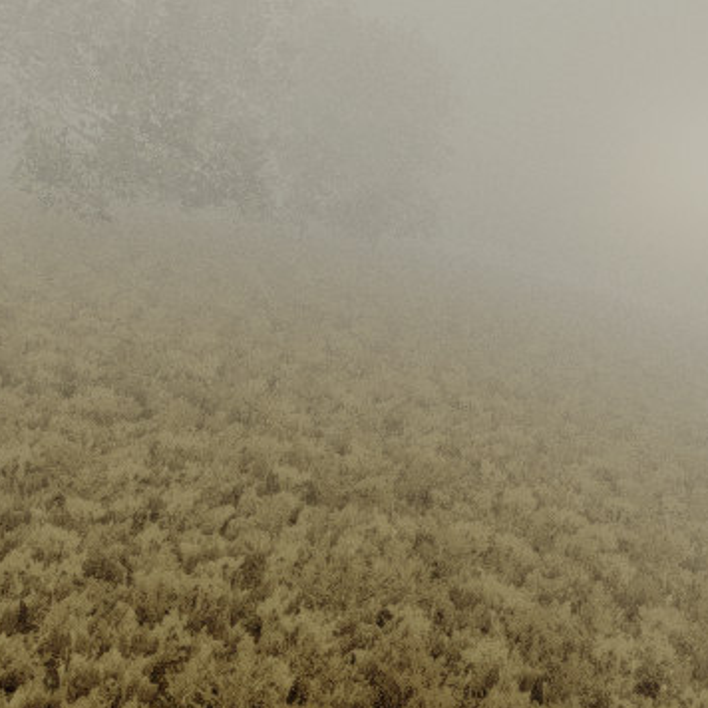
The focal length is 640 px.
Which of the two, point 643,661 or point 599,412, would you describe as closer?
point 643,661

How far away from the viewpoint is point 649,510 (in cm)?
1188

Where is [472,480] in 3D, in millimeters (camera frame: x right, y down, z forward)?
(2315, 2308, 12303)

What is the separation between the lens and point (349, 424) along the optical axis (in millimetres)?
13298

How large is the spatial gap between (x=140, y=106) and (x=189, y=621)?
21.0m

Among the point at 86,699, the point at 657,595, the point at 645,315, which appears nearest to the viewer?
the point at 86,699

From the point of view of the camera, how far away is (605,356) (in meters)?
26.6

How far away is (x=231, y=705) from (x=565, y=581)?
4.87 m

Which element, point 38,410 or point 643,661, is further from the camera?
point 38,410

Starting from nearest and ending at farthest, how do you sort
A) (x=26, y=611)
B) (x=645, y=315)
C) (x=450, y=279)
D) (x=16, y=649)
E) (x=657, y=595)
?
(x=16, y=649) → (x=26, y=611) → (x=657, y=595) → (x=450, y=279) → (x=645, y=315)

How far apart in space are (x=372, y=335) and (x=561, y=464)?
838 centimetres

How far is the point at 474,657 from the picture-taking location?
23.7ft

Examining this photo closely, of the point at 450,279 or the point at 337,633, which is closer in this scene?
the point at 337,633

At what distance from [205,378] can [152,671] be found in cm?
799

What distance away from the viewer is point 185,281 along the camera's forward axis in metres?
23.1

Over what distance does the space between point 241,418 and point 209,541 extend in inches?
159

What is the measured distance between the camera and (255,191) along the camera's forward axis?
30004mm

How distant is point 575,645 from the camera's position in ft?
26.7

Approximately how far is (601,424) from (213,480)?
10841 millimetres
